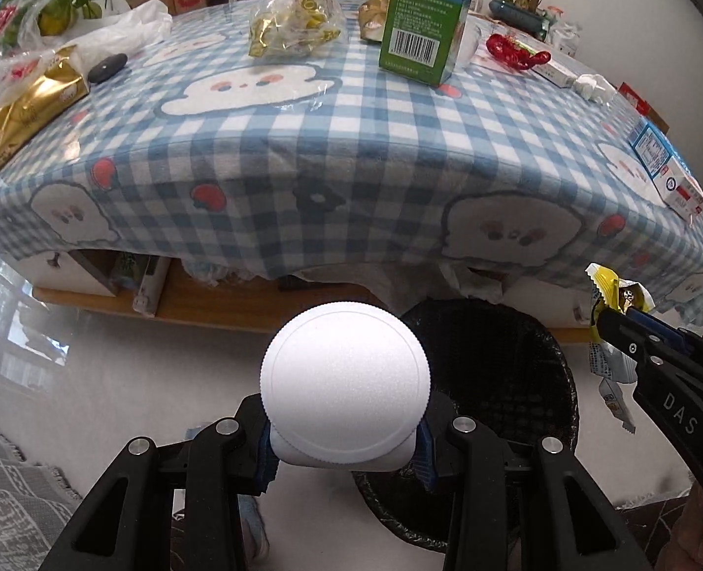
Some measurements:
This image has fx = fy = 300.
Looking at the surface at (279, 92) and the surface at (179, 273), the one further back is the surface at (179, 273).
Looking at the surface at (320, 183) and the surface at (465, 544), the one further back is the surface at (320, 183).
Looking at the surface at (345, 555) and the surface at (287, 215), the one further back is the surface at (345, 555).
The estimated depth of the surface at (543, 362) from the camera is 315 mm.
